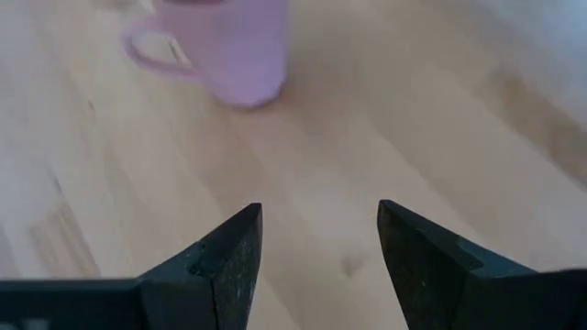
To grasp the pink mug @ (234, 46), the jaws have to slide left.
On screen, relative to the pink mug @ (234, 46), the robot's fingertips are lower.
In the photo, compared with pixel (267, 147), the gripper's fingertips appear lower.
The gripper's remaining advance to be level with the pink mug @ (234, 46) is 4.1 inches.
